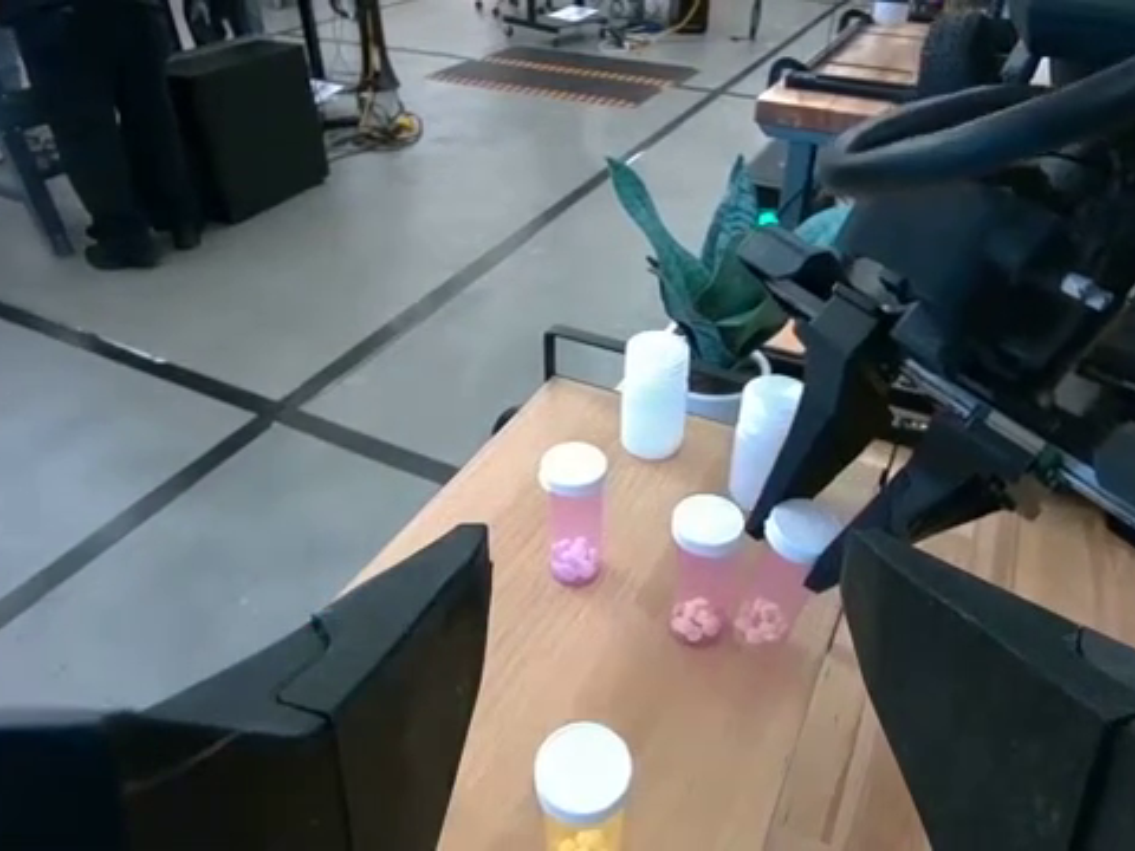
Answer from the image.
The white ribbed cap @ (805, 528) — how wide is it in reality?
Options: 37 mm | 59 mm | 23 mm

23 mm

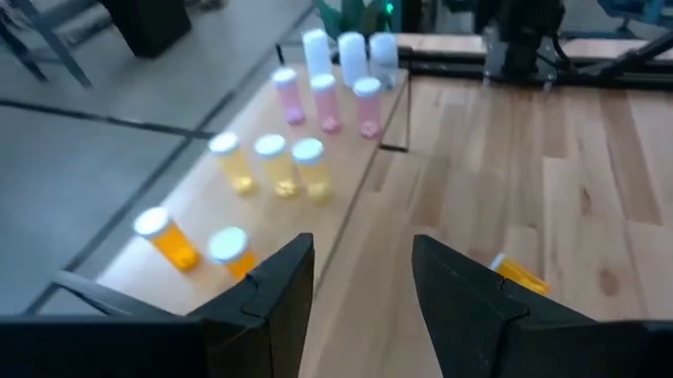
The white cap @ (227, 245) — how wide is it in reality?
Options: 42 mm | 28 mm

28 mm

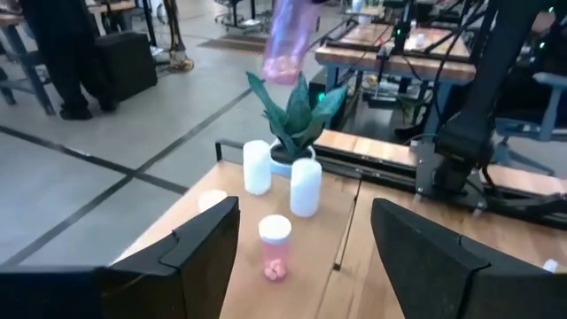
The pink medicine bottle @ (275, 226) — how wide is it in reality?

22 mm

